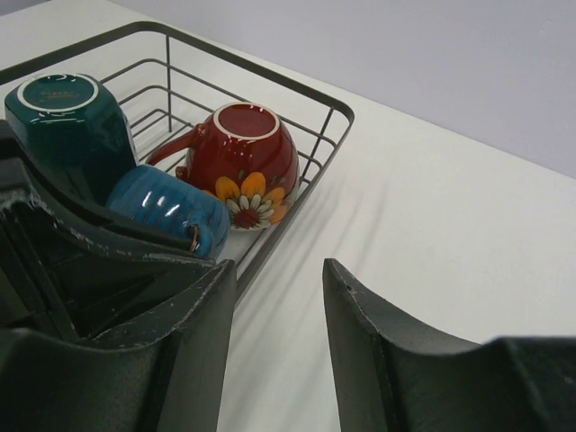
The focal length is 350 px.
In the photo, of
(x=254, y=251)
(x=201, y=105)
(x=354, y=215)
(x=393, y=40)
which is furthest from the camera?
(x=393, y=40)

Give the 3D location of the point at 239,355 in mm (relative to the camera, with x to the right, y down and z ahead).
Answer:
(-38, 107, 277)

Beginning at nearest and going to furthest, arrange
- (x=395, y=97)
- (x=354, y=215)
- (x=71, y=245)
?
(x=71, y=245) < (x=354, y=215) < (x=395, y=97)

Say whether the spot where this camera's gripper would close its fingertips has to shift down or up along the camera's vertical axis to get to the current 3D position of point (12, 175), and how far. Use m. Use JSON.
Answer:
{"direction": "up", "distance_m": 0.033}

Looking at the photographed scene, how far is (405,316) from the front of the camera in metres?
0.089

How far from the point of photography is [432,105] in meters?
0.539

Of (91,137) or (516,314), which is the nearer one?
(91,137)

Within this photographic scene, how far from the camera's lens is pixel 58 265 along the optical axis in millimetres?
123

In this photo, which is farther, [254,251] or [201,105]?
[201,105]

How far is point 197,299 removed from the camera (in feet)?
0.320

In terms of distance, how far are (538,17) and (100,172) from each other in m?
0.512

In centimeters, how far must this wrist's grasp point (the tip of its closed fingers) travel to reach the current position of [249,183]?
15.3

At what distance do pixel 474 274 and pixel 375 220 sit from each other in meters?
0.118

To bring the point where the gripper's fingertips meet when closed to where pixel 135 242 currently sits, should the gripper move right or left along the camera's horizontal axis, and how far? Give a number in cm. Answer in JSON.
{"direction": "left", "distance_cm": 6.6}

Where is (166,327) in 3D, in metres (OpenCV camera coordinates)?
(-0.027, 0.024, 0.079)

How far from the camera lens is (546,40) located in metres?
0.432

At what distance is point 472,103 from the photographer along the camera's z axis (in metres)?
0.515

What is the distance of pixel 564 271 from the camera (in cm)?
40.2

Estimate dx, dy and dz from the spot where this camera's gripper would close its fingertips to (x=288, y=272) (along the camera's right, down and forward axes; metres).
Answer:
(0.004, 0.030, 0.185)

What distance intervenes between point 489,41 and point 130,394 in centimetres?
55.7

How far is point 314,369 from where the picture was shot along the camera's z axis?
0.921ft

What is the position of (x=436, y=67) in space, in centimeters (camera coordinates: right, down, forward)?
(21.2, -21.6, 50.1)

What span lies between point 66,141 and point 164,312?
18.9cm

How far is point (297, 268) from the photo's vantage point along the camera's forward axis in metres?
0.339

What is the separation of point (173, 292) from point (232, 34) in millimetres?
528

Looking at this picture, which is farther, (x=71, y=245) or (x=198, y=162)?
(x=198, y=162)

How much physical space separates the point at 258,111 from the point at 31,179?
0.225m
